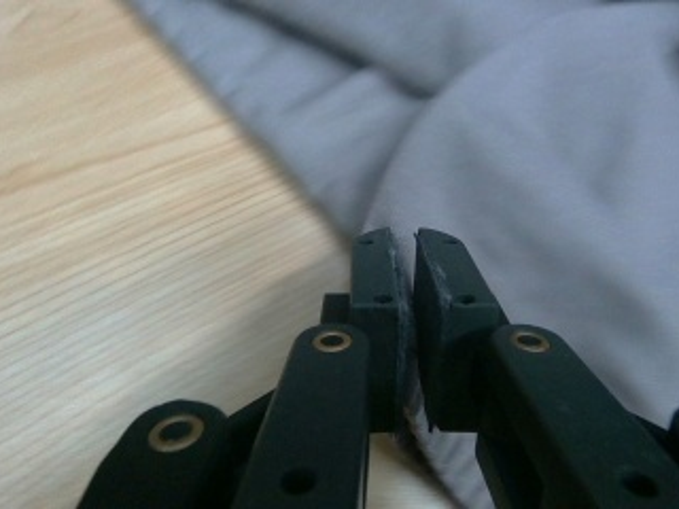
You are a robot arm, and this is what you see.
From the lens, the point at (593, 355) is about 99 millimetres away.
Measured in 3D, the distance from the point at (39, 452) to the point at (300, 39) is 148 millimetres.
The point at (300, 39) sits 168 millimetres from the camera.
Of the two, the point at (567, 185) and the point at (614, 365), the one nearest the camera is the point at (614, 365).
The point at (614, 365) and the point at (327, 22) are 141 millimetres apart.
From the camera's viewpoint, the farther of the point at (39, 452) and the point at (327, 22) is the point at (327, 22).
The distance between the lens and the point at (251, 191) is 139 millimetres.
As the crow flies, the point at (593, 355) to the point at (567, 185) is 51 millimetres.
